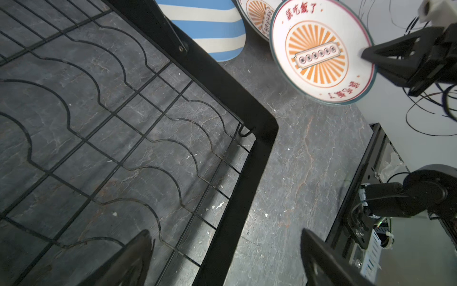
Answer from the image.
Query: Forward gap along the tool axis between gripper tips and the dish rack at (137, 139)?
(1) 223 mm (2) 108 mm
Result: 2
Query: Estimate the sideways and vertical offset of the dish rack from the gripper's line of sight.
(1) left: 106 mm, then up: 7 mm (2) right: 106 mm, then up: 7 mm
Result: 1
